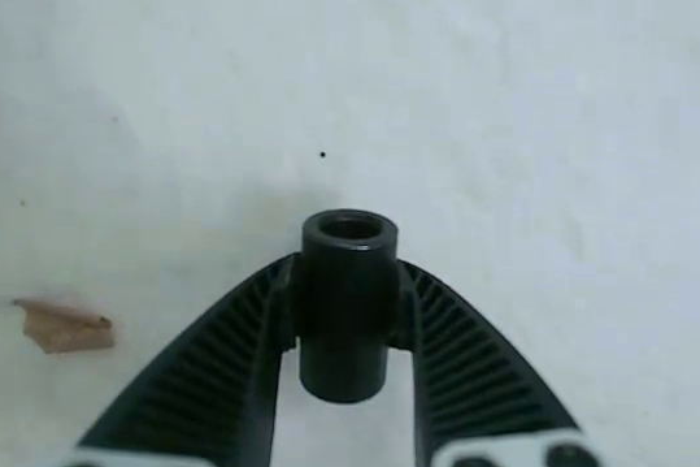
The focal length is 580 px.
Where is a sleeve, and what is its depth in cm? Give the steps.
Pixel: (346, 319)
Edge pixels: (338, 210), (361, 401)
Size in pixels = √((361 - 338)² + (401 - 210)²) = 192 px
Physical size ≈ 4.1 cm
Distance = focal length × physical size / size in pixels = 580 × 4.1 / 192 = 12.4 cm
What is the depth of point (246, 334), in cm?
10.4
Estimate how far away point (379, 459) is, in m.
0.142
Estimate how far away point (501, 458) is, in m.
0.077
